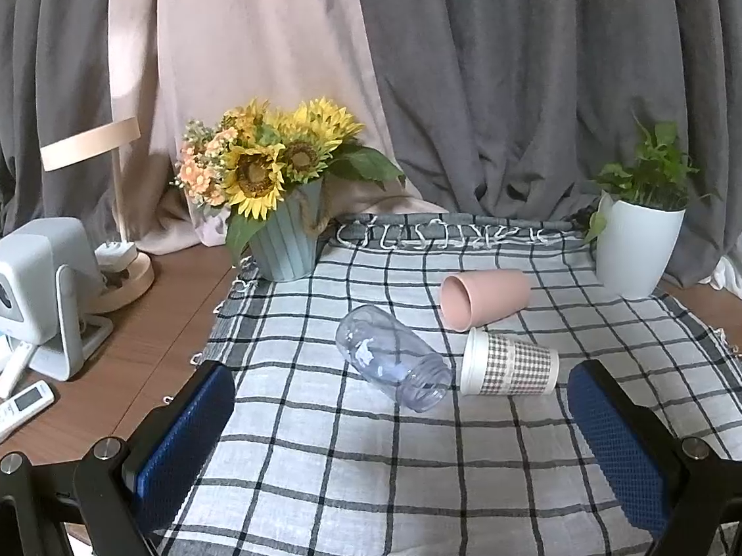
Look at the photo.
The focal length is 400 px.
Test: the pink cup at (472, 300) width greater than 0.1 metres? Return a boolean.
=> false
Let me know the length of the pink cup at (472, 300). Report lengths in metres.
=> It measures roughly 0.123 metres.
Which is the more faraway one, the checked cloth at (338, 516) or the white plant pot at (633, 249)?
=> It's the white plant pot.
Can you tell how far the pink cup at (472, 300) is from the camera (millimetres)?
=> 472 millimetres.
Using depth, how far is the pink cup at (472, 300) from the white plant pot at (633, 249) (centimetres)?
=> They're about 27.0 centimetres apart.
